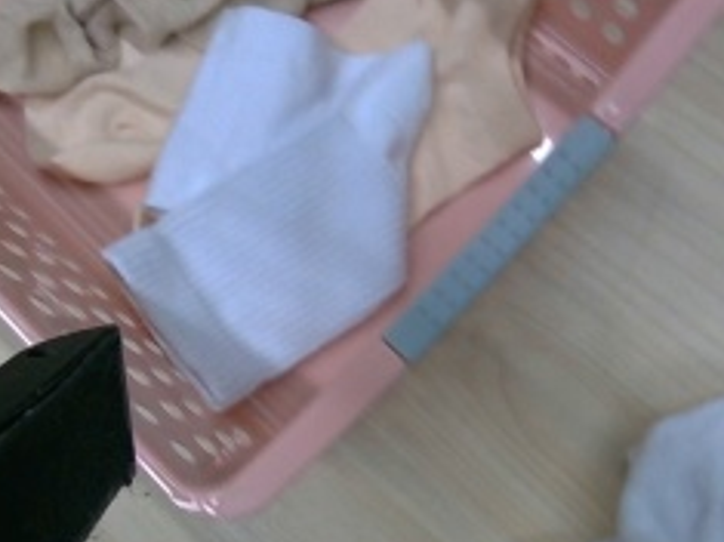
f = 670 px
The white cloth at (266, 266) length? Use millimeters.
136 mm

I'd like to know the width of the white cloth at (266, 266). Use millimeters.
97 mm

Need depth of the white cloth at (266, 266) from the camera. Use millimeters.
235 mm

